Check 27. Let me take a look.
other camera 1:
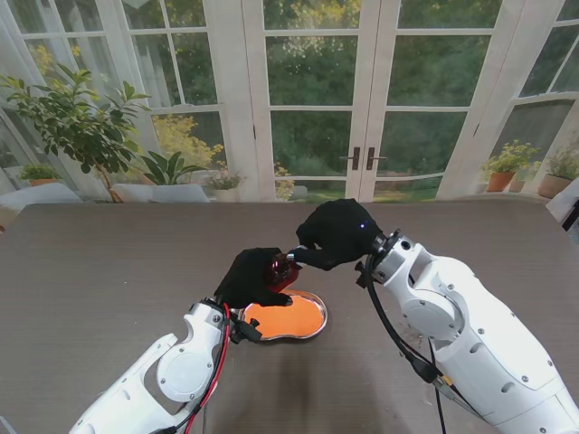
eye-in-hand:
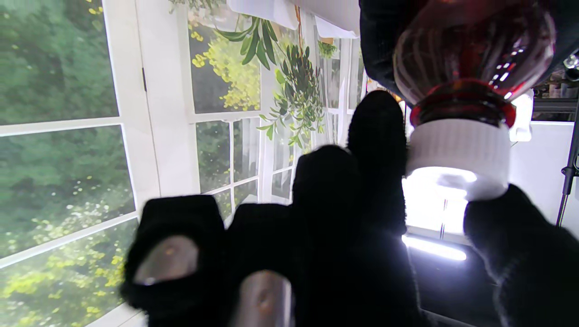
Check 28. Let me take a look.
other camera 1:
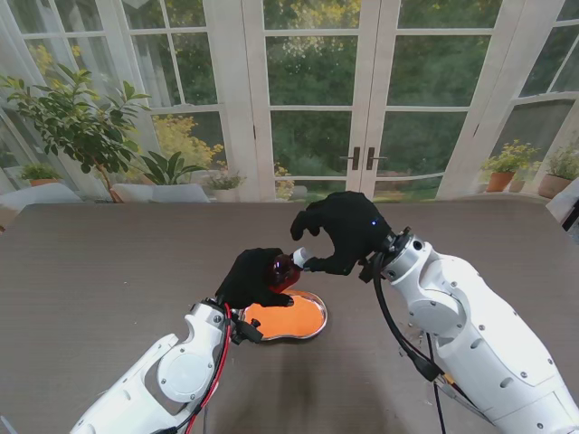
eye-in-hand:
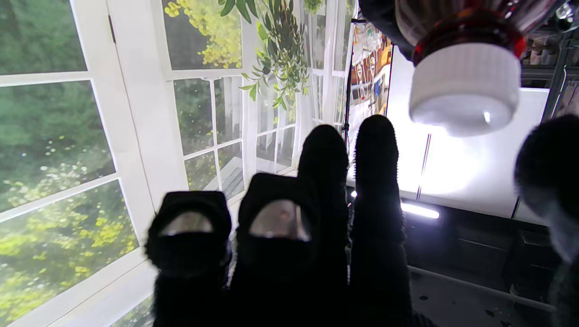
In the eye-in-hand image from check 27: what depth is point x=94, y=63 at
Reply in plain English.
About 36.1 centimeters from the camera.
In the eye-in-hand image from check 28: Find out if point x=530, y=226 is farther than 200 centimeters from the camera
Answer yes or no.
Yes
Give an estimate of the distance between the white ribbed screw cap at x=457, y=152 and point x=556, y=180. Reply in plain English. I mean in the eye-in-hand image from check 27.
It comes to 338.2 centimeters.
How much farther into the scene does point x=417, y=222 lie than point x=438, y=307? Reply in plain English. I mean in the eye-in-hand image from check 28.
About 66.3 centimeters.
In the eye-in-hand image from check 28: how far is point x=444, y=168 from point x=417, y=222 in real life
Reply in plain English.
They're about 84.0 centimeters apart.
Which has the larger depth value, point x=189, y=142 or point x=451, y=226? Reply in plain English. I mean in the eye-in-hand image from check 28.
Probably point x=451, y=226.
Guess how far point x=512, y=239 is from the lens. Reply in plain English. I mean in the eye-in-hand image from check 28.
It's about 281.7 centimeters away.
